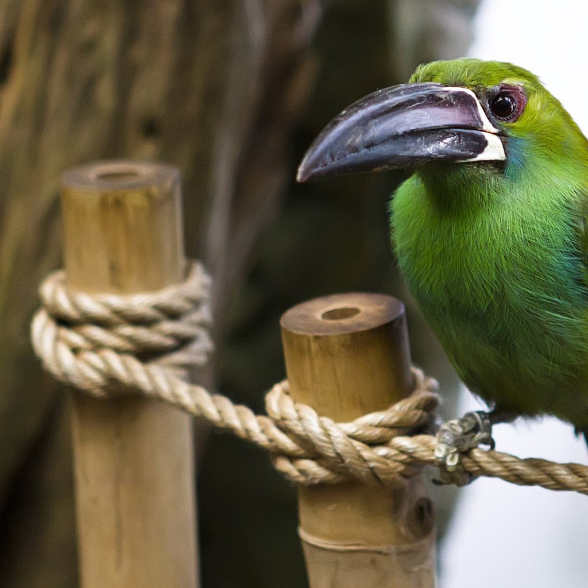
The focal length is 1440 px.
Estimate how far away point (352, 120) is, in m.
0.512
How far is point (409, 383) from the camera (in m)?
0.540
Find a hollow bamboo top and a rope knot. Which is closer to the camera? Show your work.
Hollow bamboo top: at (347, 353), depth ≈ 51.8 cm
Rope knot: at (122, 332), depth ≈ 59.8 cm
Compare the depths: 51.8 < 59.8
Closer: hollow bamboo top
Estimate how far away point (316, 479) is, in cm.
52.5
